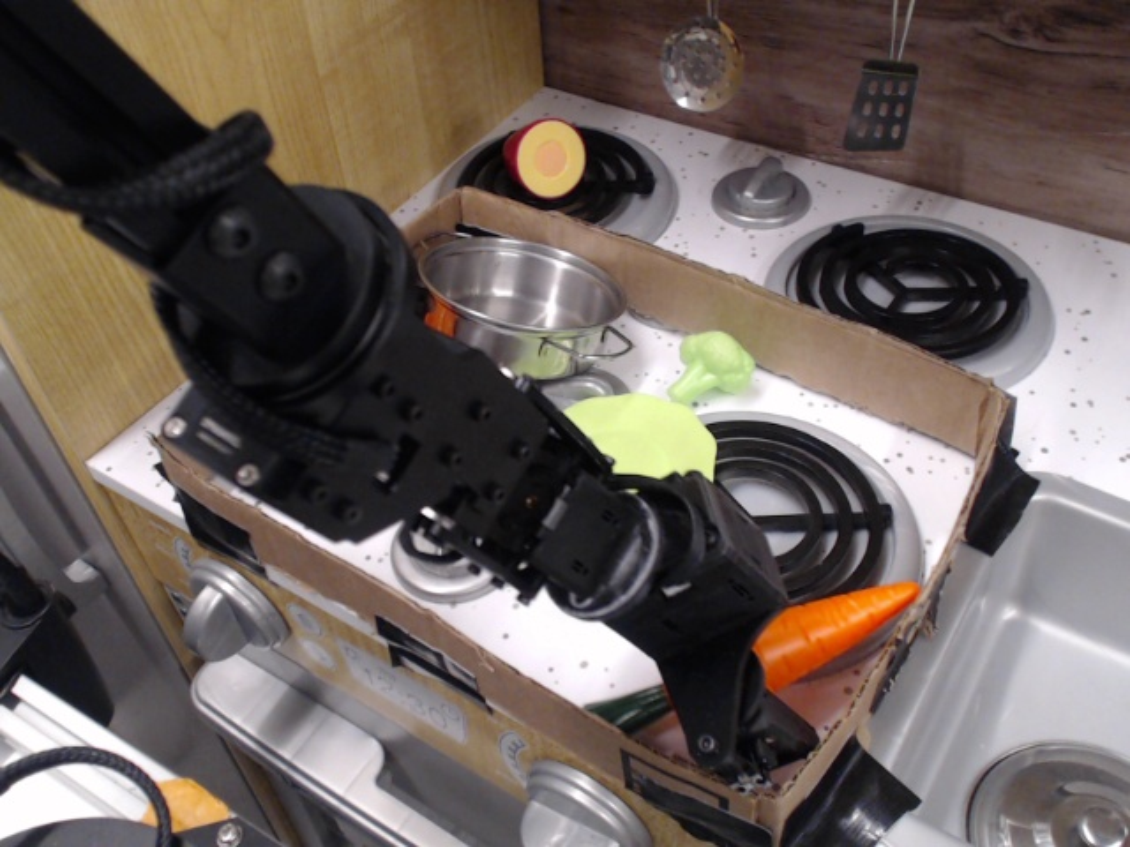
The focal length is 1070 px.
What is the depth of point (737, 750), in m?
0.316
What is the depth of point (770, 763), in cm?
35.5
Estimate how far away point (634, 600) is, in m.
0.295
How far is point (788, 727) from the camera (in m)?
0.327
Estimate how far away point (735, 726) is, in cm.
31.7
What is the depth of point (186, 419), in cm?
20.7
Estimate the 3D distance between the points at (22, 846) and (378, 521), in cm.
13.4
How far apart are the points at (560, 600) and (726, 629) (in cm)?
5.4
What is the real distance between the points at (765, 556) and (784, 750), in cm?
6.2
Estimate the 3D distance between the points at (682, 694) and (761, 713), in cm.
2.4
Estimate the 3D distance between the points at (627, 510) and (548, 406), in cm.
4.6
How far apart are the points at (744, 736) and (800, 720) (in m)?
0.034
